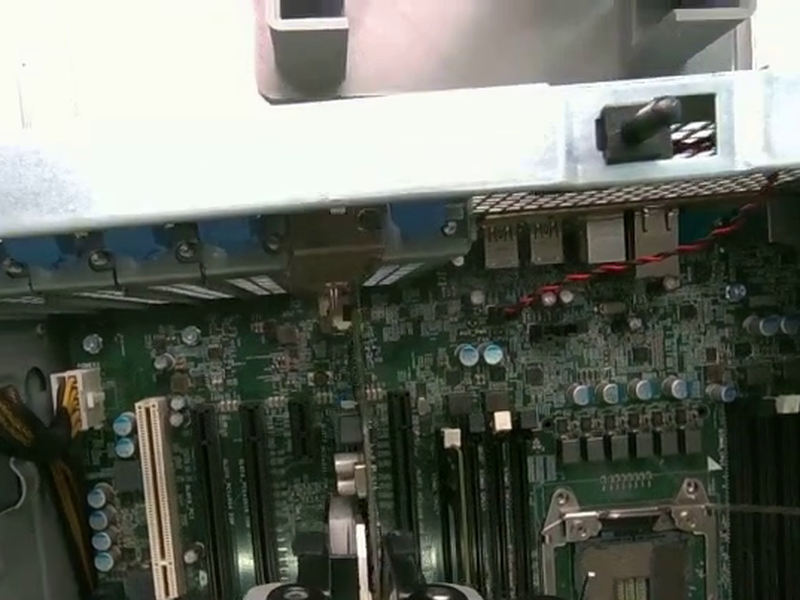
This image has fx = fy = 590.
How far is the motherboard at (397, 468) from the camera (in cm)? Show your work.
Actual size: about 27.2 cm
Edges: (88, 504), (730, 430)
Size in the image = sqrt((730 - 88)^2 + (504 - 430)^2) = 646 px
Distance = focal length * actual size / size in the image = 590 * 27.2 / 646 = 24.8 cm
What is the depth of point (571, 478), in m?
0.25
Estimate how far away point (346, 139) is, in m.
0.09
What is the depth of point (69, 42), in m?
0.26
